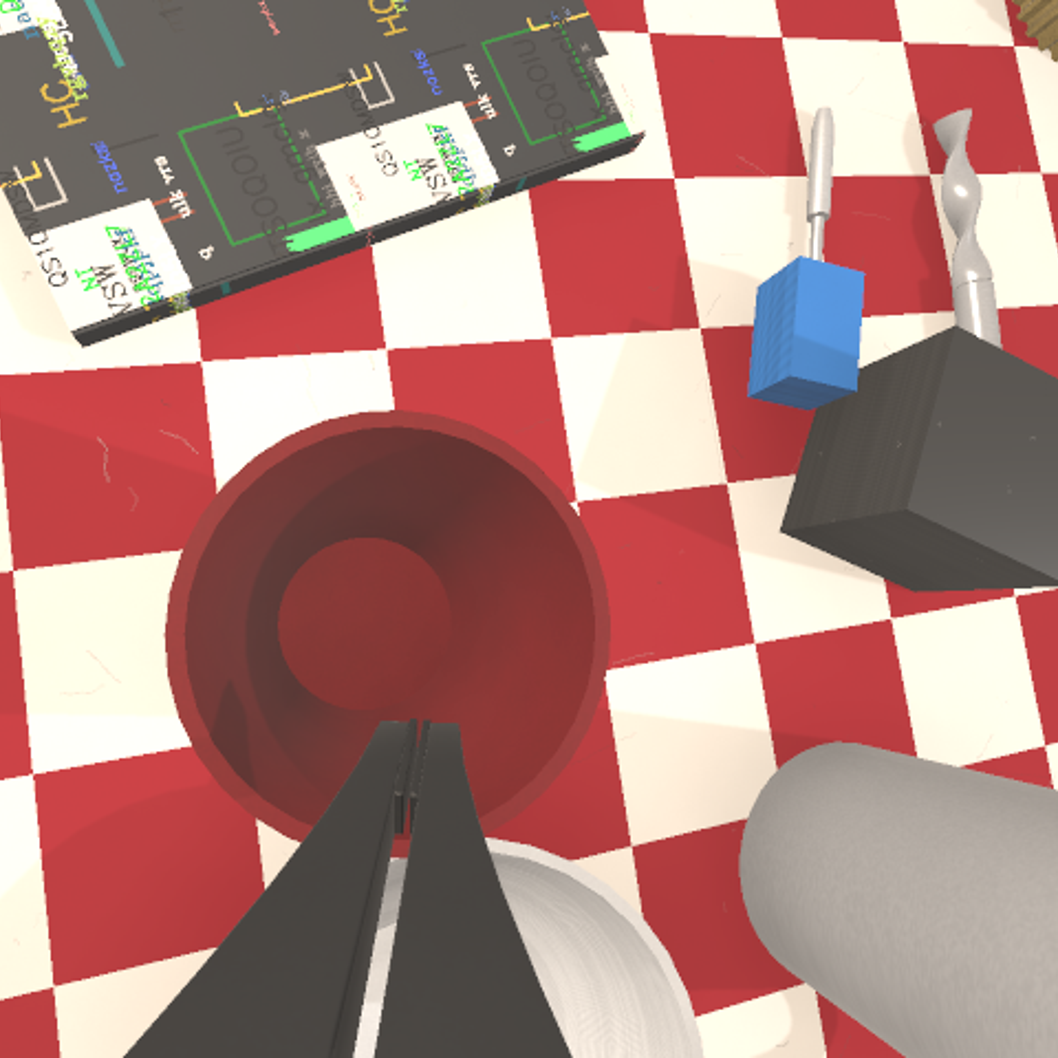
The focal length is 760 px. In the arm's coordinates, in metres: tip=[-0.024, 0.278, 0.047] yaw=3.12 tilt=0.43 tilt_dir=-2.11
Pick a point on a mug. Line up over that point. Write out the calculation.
Mug: at (973, 907)
Going straight down, the gripper lands at: (378, 690)
Offset right in the image ≈ 0.117 m
Offset up in the image ≈ -0.035 m
Image right, in the arm's axes = (cos(yaw), sin(yaw)) = (cos(3.12), sin(3.12)) = (-1.000, 0.022)
Image up, in the arm's axes = (-sin(yaw), cos(yaw)) = (-0.022, -1.000)
Move = offset right × image right + offset up × image up = 0.117 × (-1.000, 0.022) + (-0.035) × (-0.022, -1.000) = (-0.116, 0.038) m
Goal = tip + move = (-0.024, 0.278) + (-0.116, 0.038) = (-0.140, 0.316) m
Distance to move = √((-0.116)² + 0.038²) = 0.122 m
Already lined up (within 0.02 m)? 0.122 ≥ 0.02, so no
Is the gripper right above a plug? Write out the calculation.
Plug: at (821, 179)
Going straight down, the gripper lands at: (378, 690)
Offset right in the image ≈ 0.141 m
Offset up in the image ≈ 0.172 m
Image right, in the arm's axes = (cos(yaw), sin(yaw)) = (cos(3.12), sin(3.12)) = (-1.000, 0.022)
Image up, in the arm's axes = (-sin(yaw), cos(yaw)) = (-0.022, -1.000)
Move = offset right × image right + offset up × image up = 0.141 × (-1.000, 0.022) + 0.172 × (-0.022, -1.000) = (-0.145, -0.169) m
Goal = tip + move = (-0.024, 0.278) + (-0.145, -0.169) = (-0.169, 0.109) m
Distance to move = √((-0.145)² + (-0.169)²) = 0.223 m
Lined up (within 0.02 m)? 0.223 ≥ 0.02, so no
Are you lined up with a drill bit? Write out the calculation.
Drill bit: at (962, 221)
Going straight down, the gripper lands at: (378, 690)
Offset right in the image ≈ 0.197 m
Offset up in the image ≈ 0.165 m
Image right, in the arm's axes = (cos(yaw), sin(yaw)) = (cos(3.12), sin(3.12)) = (-1.000, 0.022)
Image up, in the arm's axes = (-sin(yaw), cos(yaw)) = (-0.022, -1.000)
Move = offset right × image right + offset up × image up = 0.197 × (-1.000, 0.022) + 0.165 × (-0.022, -1.000) = (-0.201, -0.161) m
Goal = tip + move = (-0.024, 0.278) + (-0.201, -0.161) = (-0.225, 0.117) m
Distance to move = √((-0.201)² + (-0.161)²) = 0.258 m
Lined up (within 0.02 m)? 0.258 ≥ 0.02, so no
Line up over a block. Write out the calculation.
Block: at (807, 333)
Going straight down, the gripper lands at: (378, 690)
Offset right in the image ≈ 0.124 m
Offset up in the image ≈ 0.110 m
Image right, in the arm's axes = (cos(yaw), sin(yaw)) = (cos(3.12), sin(3.12)) = (-1.000, 0.022)
Image up, in the arm's axes = (-sin(yaw), cos(yaw)) = (-0.022, -1.000)
Move = offset right × image right + offset up × image up = 0.124 × (-1.000, 0.022) + 0.110 × (-0.022, -1.000) = (-0.126, -0.107) m
Goal = tip + move = (-0.024, 0.278) + (-0.126, -0.107) = (-0.150, 0.171) m
Distance to move = √((-0.126)² + (-0.107)²) = 0.165 m
Already lined up (within 0.02 m)? 0.165 ≥ 0.02, so no
